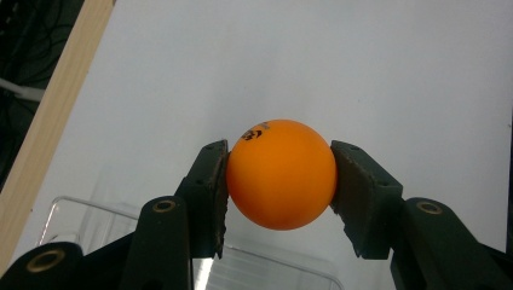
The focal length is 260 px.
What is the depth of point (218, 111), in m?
0.311
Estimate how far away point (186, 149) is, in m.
0.310
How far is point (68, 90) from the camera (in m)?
0.401
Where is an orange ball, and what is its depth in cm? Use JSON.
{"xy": [282, 167], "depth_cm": 7.5}
